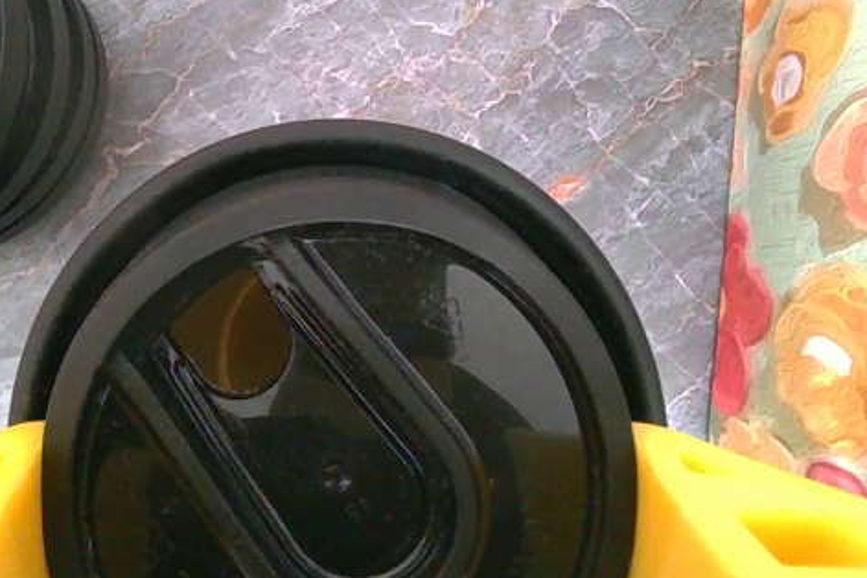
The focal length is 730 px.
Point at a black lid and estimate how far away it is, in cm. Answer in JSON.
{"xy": [339, 418], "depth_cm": 8.8}
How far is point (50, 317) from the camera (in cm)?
9.5
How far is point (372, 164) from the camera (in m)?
0.096
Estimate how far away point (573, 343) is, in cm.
8.4
